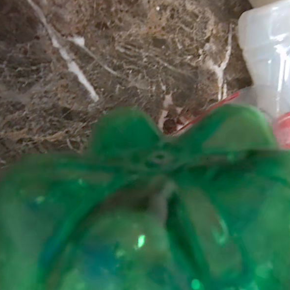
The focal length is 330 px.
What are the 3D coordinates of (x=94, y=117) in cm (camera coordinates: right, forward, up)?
(-3.5, 24.7, 1.9)

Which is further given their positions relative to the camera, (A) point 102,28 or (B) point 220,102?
(B) point 220,102

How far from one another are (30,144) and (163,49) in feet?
0.404

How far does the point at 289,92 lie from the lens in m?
0.251

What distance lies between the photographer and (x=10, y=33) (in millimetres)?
231

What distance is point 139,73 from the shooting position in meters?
0.262

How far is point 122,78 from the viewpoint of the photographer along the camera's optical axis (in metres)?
0.257

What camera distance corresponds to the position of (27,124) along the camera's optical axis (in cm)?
23.1

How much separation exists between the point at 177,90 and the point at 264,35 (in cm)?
8.0

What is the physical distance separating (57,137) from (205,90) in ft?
0.420

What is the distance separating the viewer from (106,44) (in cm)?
25.4

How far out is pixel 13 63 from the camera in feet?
0.754

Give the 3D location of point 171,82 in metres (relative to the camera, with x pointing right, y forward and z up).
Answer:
(0.023, 0.272, 0.049)

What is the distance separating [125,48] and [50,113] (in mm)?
74

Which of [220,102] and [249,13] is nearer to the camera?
[249,13]

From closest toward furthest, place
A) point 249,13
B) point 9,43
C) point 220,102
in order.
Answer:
point 9,43
point 249,13
point 220,102

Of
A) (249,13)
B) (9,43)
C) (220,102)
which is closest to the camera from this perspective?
(9,43)

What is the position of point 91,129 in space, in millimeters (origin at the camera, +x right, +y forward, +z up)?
(-37, 246, 11)

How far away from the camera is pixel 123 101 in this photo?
10.07 inches

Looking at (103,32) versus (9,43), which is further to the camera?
(103,32)

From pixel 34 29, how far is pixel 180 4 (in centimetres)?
12.0

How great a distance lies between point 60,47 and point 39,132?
0.058 meters

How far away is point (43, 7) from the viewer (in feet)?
0.786
